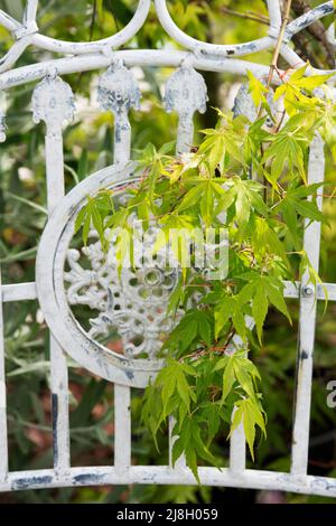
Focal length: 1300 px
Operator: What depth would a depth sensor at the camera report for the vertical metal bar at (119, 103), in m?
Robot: 1.23 metres.
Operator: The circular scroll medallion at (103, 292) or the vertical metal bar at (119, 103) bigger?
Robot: The vertical metal bar, by longest dimension.
